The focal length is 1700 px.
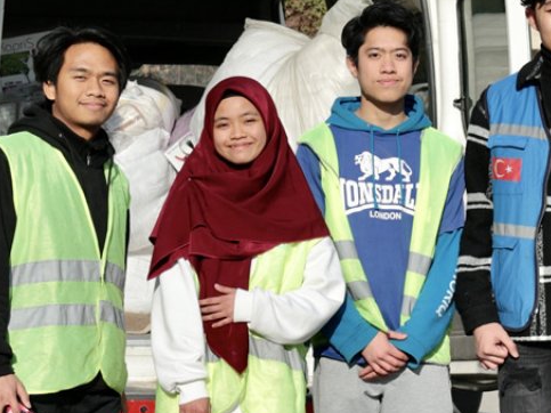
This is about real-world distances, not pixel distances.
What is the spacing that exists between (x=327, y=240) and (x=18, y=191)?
2.65 ft

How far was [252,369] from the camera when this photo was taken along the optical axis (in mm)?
4351

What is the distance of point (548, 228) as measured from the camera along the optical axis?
15.4 feet

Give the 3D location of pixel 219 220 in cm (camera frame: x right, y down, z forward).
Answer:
(-14, 4, 433)

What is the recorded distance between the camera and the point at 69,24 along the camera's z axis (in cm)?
894

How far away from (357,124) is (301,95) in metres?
1.66

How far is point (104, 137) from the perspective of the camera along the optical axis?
4.63 metres

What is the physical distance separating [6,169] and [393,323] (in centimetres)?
114

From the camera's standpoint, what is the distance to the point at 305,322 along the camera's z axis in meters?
4.36

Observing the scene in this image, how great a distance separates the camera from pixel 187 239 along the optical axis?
4337 millimetres

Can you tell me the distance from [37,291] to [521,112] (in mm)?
1428

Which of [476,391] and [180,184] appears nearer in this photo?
[180,184]

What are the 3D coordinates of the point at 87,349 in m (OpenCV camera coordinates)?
(-0.49, 0.37, 4.41)

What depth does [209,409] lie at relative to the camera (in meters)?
4.30

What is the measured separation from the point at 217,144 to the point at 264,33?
2.74 meters

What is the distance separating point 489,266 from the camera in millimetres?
4739

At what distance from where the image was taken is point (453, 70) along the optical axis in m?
6.48

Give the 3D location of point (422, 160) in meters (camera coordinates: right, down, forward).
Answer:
(0.42, -0.13, 4.78)

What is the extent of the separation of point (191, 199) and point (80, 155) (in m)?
0.35

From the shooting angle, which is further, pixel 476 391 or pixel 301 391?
pixel 476 391
